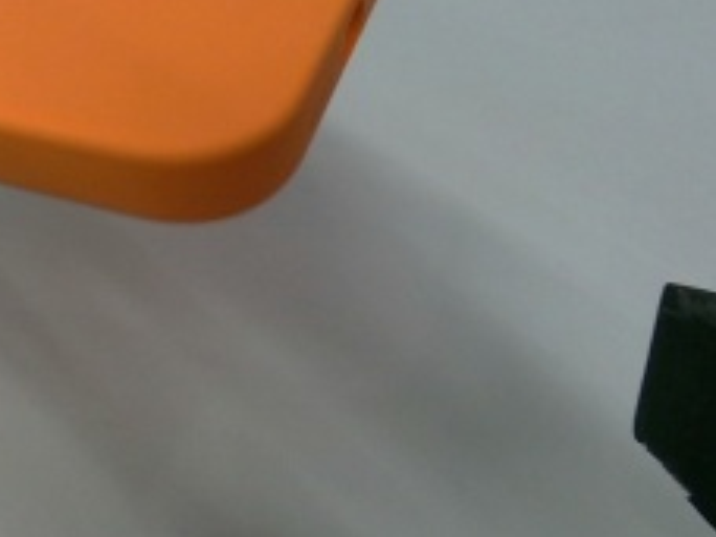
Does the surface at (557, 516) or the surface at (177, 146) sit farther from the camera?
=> the surface at (557, 516)
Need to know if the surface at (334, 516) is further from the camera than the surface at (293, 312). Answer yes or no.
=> no
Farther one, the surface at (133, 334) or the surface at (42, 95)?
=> the surface at (133, 334)
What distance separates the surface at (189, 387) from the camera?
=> 16.7 centimeters
